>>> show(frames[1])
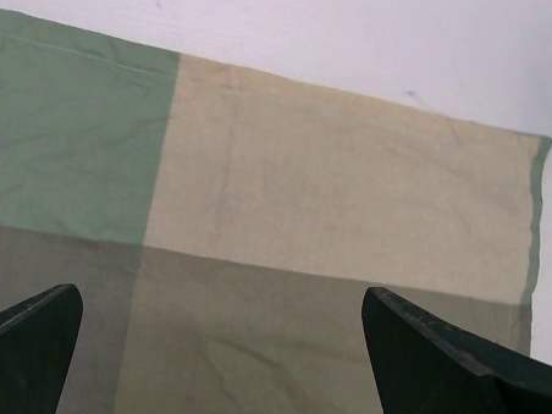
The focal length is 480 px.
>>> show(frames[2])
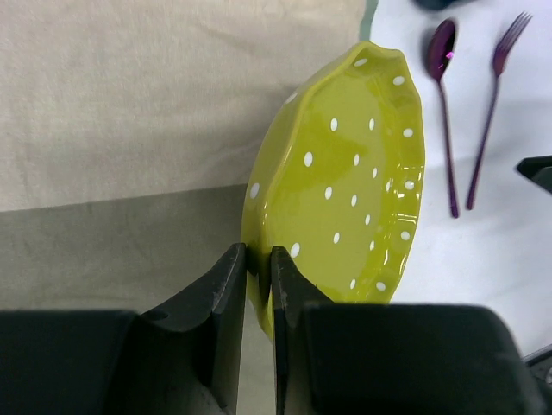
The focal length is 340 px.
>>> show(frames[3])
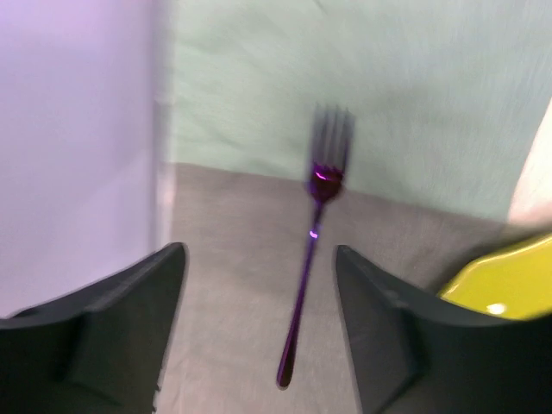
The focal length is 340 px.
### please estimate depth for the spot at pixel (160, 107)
About 0.239 m.

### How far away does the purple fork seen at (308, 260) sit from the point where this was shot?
Looks like 0.231 m.

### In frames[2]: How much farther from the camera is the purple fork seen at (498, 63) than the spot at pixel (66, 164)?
Looks like 0.165 m.

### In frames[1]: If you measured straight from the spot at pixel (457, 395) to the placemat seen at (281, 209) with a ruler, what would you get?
About 0.292 m apart.

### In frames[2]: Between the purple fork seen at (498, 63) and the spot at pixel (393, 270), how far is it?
Close to 0.291 m.

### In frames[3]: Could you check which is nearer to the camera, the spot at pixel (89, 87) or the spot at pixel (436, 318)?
It's the spot at pixel (436, 318).

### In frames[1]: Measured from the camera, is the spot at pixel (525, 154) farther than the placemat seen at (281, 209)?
yes

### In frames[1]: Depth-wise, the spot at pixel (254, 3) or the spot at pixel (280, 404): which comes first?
It's the spot at pixel (280, 404).

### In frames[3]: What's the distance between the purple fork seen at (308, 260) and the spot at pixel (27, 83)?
~0.195 m

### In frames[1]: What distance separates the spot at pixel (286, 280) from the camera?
0.365 m, roughly.

